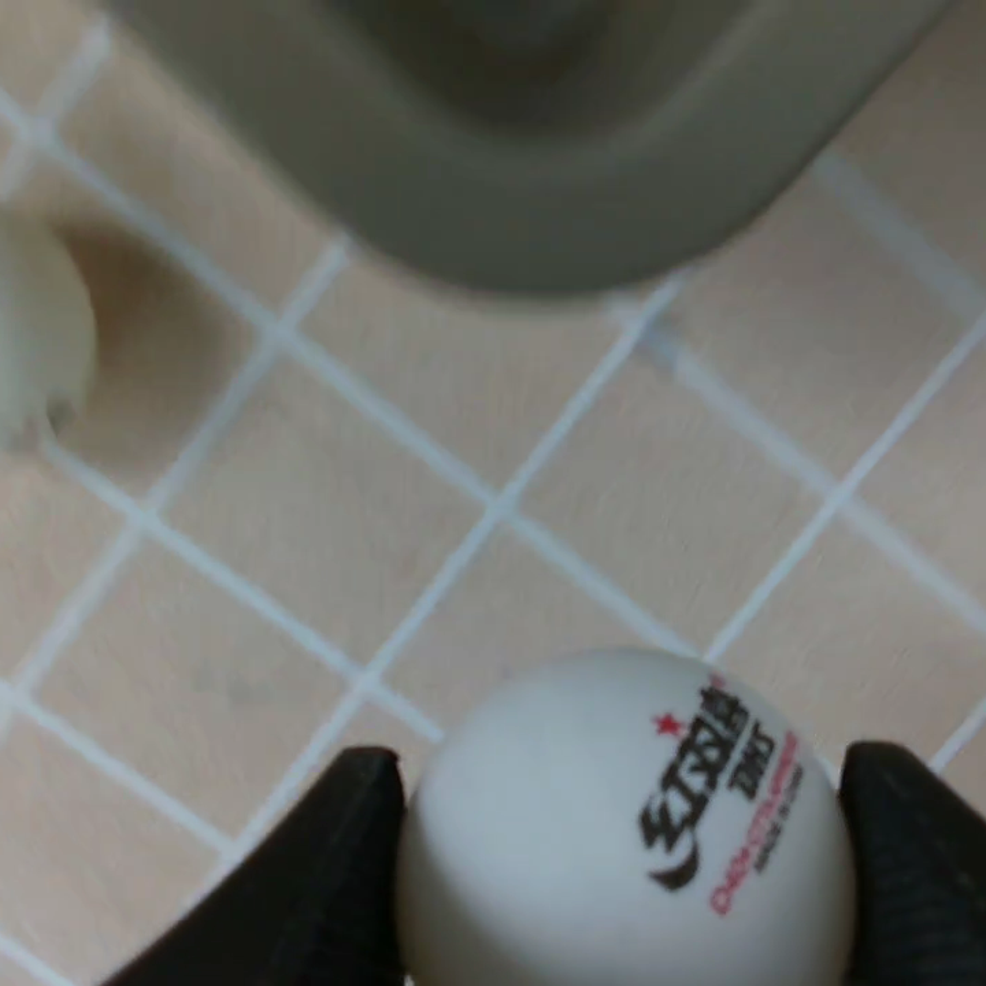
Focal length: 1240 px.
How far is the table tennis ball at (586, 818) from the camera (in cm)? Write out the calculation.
Physical size ≈ 3.7 cm
Edges: (407, 818), (842, 818)
Size in pixels = 842 - 407 = 435 px
Depth = focal length * physical size / size in pixels = 1240 * 3.7 / 435 = 10.5 cm
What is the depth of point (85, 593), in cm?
21.9
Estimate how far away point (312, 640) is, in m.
0.223
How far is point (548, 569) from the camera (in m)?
0.224
